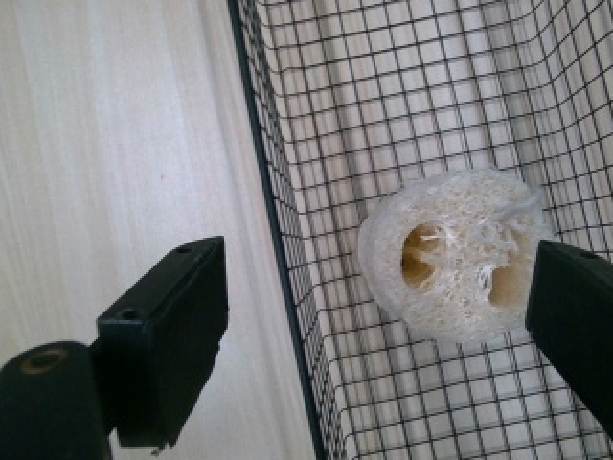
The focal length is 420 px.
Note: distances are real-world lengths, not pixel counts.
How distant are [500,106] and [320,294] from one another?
0.460 feet

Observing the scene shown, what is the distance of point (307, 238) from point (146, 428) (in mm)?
160

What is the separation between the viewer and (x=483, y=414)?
212 millimetres

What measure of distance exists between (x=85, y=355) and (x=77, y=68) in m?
0.230

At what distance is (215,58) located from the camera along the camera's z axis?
23.5 cm

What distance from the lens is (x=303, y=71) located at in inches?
9.01

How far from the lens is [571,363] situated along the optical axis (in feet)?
0.259

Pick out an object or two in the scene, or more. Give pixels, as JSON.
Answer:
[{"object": "wire basket", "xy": [315, 144]}]

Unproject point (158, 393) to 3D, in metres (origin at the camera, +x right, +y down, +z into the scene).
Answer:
(-0.023, 0.026, 0.068)

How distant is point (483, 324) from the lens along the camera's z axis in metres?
0.139

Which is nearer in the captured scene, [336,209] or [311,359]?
[311,359]

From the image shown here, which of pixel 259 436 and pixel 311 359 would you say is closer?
pixel 311 359

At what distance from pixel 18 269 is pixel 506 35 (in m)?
0.297

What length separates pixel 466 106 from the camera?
8.62 inches

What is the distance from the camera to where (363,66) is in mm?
226

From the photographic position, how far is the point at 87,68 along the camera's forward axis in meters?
0.242

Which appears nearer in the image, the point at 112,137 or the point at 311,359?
the point at 311,359

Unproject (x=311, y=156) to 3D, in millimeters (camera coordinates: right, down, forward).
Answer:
(3, -40, 227)
